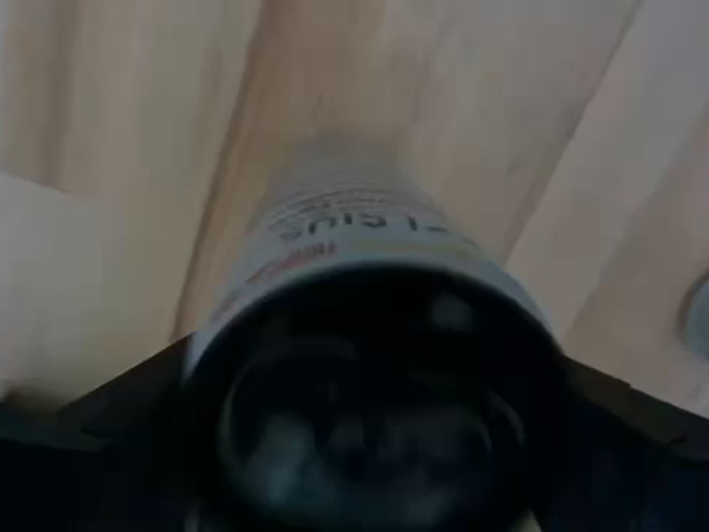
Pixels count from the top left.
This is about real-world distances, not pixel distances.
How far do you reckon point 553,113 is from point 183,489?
20.4 centimetres
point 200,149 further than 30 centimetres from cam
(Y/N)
N
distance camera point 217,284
22.4 centimetres
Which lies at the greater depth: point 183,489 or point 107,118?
point 107,118
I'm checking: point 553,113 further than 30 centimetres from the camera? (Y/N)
N
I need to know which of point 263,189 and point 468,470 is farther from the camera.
point 263,189
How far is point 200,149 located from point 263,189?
3.2 centimetres
